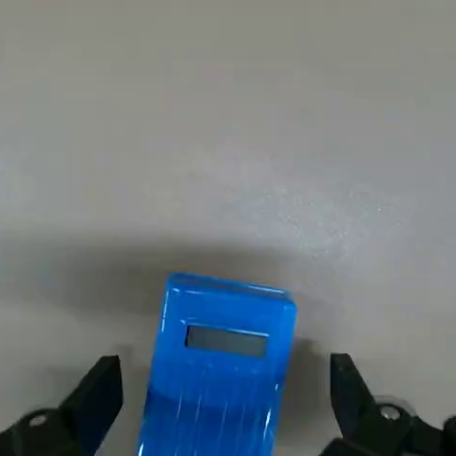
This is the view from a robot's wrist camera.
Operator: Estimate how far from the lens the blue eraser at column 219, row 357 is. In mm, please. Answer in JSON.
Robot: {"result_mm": 138}
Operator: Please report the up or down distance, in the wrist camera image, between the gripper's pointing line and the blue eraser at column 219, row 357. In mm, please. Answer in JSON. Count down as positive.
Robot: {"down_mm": -8}
